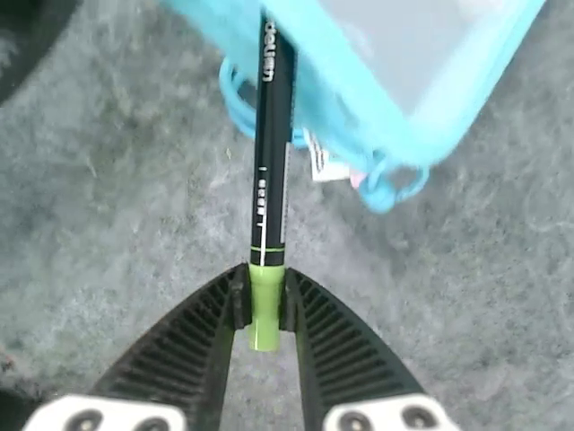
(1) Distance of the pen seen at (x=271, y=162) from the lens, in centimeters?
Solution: Roughly 12 centimeters from the viewpoint.
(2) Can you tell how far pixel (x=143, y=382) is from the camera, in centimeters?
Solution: The depth is 8 centimeters.
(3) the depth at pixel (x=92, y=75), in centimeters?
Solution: About 19 centimeters.
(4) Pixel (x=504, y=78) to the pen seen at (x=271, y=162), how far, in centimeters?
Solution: Around 15 centimeters, point to point.
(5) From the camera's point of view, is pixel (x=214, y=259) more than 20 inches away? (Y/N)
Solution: N.
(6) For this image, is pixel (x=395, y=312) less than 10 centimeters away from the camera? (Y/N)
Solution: N.
